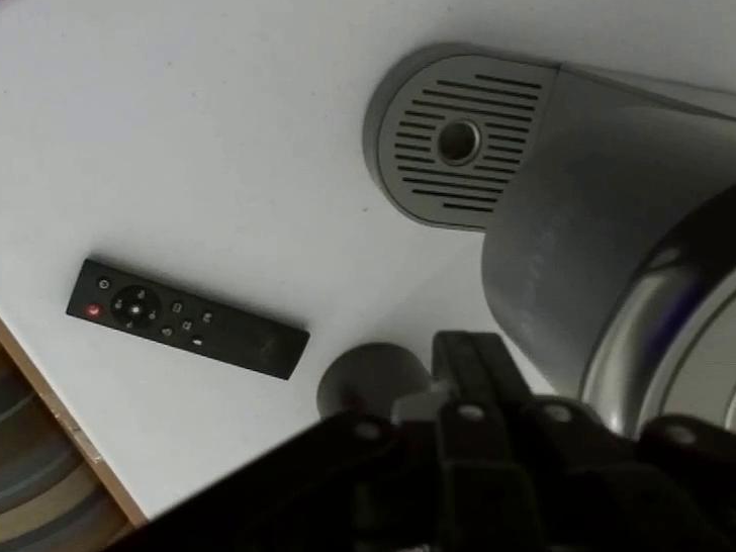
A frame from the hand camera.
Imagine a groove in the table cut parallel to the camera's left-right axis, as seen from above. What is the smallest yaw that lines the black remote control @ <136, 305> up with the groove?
27°.
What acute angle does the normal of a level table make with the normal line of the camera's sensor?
28°.
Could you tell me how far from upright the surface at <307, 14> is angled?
90°.
